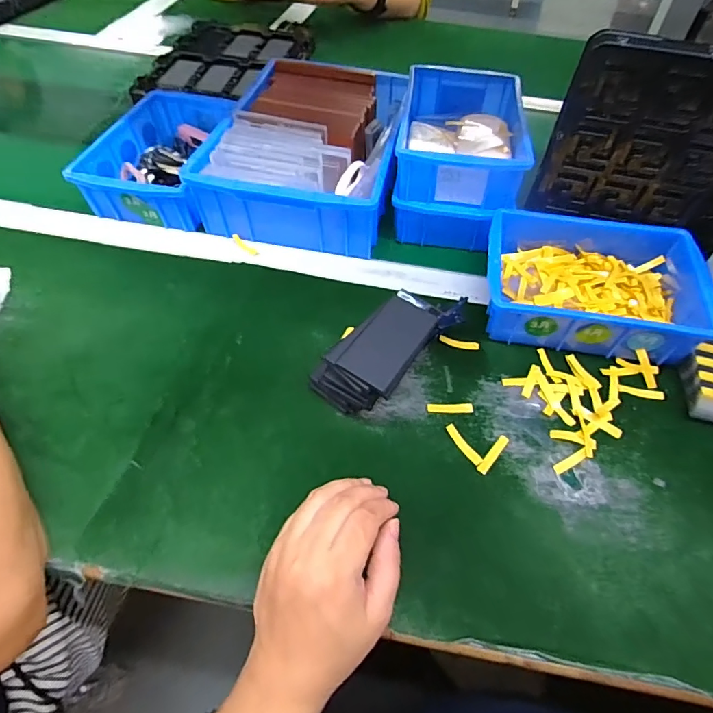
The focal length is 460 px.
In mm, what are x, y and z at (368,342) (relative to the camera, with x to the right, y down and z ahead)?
(10, -12, 352)

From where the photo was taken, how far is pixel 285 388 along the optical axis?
15.93 inches

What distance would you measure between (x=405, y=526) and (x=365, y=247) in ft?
0.911

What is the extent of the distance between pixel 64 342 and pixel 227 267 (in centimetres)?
16.0

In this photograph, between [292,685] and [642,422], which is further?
[642,422]

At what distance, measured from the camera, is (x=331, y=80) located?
22.85 inches

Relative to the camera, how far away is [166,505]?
35.7 cm

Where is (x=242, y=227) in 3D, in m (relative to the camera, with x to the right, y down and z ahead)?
(-0.123, -0.142, 0.500)

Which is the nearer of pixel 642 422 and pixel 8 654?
pixel 8 654

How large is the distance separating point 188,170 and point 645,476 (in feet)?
1.634

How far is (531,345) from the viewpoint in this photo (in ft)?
1.400

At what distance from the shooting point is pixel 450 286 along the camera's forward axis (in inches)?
18.68

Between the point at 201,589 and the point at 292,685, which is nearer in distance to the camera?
the point at 292,685

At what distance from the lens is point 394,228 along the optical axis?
0.512m

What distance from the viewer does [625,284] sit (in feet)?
1.401

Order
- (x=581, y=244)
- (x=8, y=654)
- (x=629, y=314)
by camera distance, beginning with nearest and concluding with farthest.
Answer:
(x=8, y=654) → (x=629, y=314) → (x=581, y=244)

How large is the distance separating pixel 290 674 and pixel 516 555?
0.539ft

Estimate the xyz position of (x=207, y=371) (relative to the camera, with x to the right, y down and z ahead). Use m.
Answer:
(-0.130, 0.011, 0.418)

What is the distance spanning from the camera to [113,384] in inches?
16.37

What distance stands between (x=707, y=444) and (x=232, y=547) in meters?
0.388

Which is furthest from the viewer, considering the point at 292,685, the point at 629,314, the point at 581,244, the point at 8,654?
the point at 581,244

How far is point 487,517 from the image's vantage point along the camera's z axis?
0.341 metres

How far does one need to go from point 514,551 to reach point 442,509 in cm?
5.7
